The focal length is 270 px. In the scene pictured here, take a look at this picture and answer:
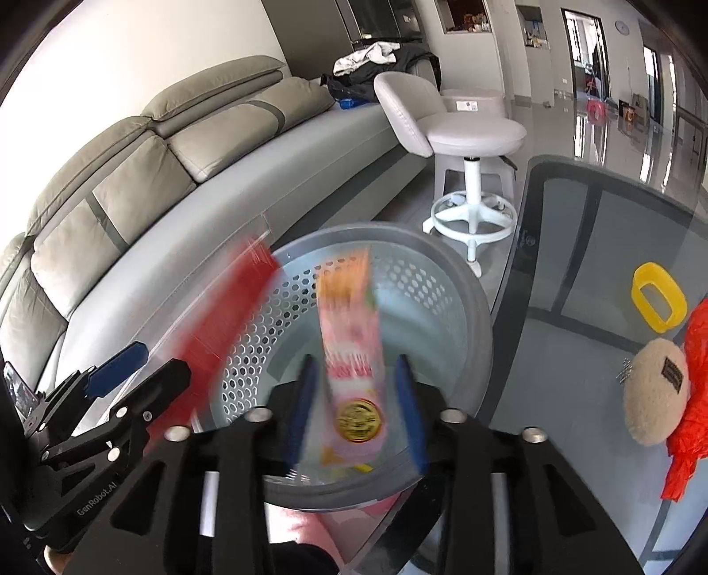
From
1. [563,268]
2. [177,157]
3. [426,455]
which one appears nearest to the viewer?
[426,455]

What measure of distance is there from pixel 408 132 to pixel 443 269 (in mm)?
493

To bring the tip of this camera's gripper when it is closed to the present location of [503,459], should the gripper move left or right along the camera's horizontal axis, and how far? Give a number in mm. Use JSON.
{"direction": "right", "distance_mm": 42}

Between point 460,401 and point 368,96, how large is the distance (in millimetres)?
1078

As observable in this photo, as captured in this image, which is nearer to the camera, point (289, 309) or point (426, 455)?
point (426, 455)

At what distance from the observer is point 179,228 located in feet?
1.554

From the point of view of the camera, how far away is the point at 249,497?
46mm

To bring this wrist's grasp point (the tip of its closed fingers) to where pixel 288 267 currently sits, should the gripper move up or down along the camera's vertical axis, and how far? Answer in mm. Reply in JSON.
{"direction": "up", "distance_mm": 76}

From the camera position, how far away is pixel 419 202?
1.068 meters

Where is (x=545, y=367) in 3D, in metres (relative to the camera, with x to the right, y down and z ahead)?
(0.143, 0.049, 0.163)

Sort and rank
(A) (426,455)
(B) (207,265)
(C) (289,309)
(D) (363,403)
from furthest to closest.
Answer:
(B) (207,265) > (C) (289,309) > (D) (363,403) > (A) (426,455)

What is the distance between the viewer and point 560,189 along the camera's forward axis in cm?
28.8

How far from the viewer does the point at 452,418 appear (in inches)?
2.96

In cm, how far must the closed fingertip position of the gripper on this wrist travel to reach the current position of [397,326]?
21.6

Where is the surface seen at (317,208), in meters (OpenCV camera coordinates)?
(-0.093, -0.235, 0.652)

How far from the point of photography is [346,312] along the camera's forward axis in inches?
4.91

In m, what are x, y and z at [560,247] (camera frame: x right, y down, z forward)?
(0.220, -0.059, 0.225)

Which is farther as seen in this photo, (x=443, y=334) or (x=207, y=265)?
(x=207, y=265)

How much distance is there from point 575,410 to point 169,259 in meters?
0.561

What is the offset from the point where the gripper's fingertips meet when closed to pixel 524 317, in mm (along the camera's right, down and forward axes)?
(139, -24, 64)

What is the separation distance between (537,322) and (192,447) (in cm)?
23.7

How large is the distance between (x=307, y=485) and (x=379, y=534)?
0.186ft

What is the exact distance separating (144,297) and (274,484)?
1.319 ft

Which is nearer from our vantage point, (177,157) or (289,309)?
(289,309)

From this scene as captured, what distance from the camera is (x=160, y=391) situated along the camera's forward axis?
10.3cm

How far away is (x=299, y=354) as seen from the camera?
0.354 m

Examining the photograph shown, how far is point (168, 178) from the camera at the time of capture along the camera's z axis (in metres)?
0.734
